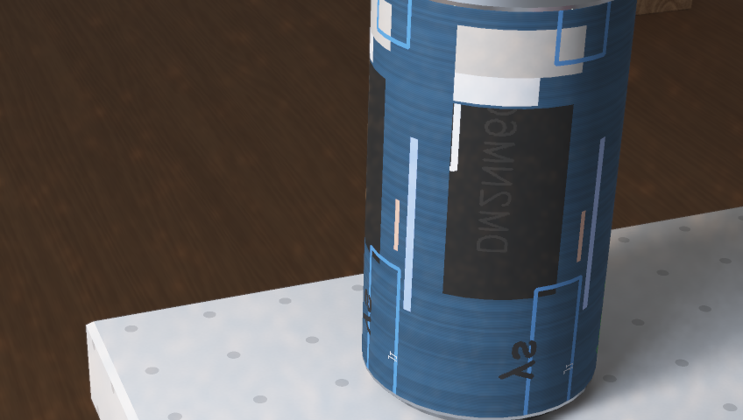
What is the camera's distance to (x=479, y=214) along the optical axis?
358 millimetres

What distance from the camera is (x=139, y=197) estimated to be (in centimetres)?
222.7

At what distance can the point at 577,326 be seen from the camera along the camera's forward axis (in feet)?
1.256

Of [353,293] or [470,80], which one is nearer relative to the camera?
[470,80]

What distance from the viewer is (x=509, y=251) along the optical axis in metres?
0.362

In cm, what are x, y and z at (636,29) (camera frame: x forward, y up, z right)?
(296.9, 36.7, 53.8)

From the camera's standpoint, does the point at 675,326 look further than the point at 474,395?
Yes

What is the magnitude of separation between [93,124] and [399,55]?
2.171 meters

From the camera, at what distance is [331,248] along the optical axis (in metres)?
2.095

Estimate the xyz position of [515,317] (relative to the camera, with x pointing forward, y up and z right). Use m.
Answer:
(0.371, -0.027, 0.037)

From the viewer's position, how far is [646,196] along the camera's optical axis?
2276 mm

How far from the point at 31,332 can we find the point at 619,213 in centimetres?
89.8

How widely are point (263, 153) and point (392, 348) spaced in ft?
6.580

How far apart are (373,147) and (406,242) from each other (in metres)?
0.026

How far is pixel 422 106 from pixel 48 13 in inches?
107.04

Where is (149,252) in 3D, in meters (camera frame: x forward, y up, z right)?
(2.071, -0.060, -0.315)

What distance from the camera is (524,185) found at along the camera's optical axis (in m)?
0.354

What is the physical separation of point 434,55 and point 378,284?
0.072 meters

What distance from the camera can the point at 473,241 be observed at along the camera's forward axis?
0.361 m

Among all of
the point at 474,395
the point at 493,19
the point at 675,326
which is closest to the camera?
the point at 493,19

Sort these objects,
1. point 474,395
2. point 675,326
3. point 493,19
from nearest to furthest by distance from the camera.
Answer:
point 493,19 < point 474,395 < point 675,326

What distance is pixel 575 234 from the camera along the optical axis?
0.367m

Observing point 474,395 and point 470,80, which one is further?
point 474,395
